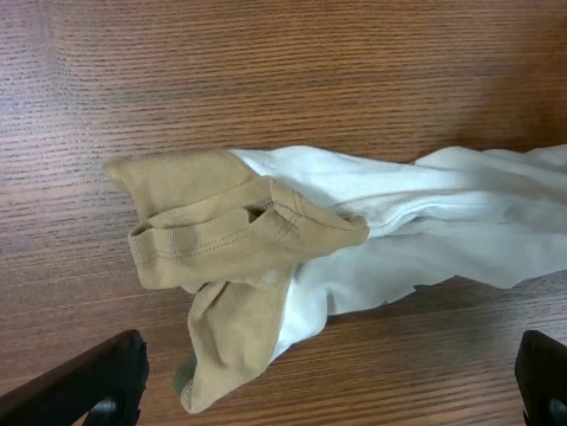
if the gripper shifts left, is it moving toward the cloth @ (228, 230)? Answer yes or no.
yes

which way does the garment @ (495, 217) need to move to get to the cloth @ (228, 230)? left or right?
left

